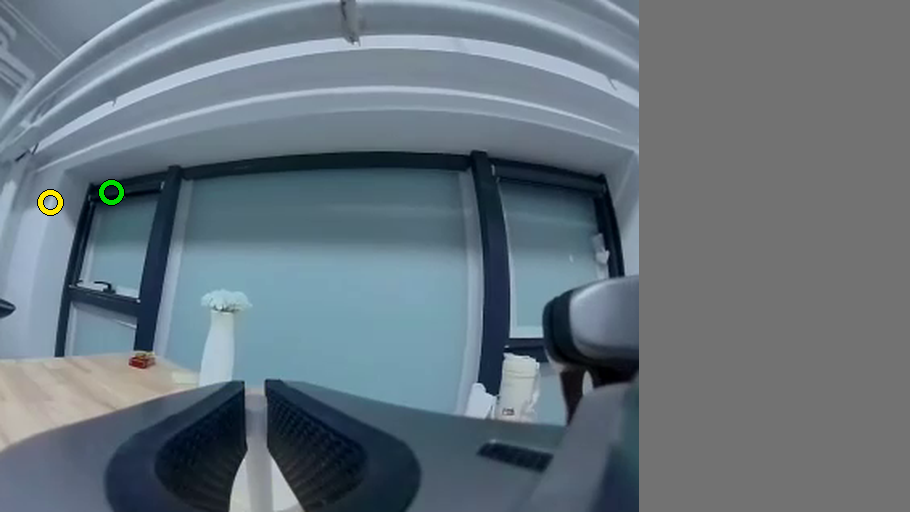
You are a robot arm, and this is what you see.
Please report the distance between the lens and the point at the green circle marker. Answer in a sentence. From where the picture was taken, the point at the green circle marker is about 1290 millimetres away.
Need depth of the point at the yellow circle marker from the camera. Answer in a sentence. The camera sees the point at the yellow circle marker at a depth of 1028 millimetres.
